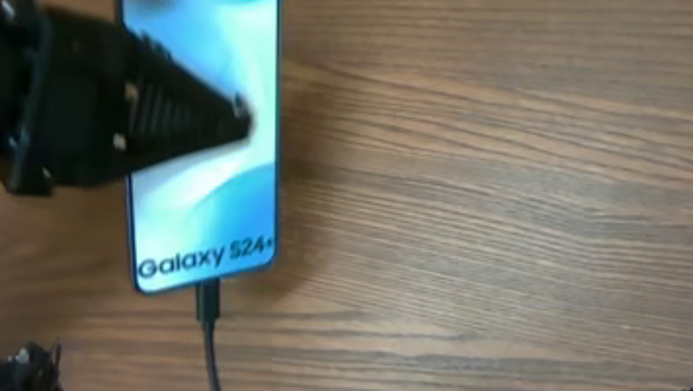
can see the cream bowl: No.
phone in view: Yes.
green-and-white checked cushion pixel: Not in the image.
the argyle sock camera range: Not in this picture.
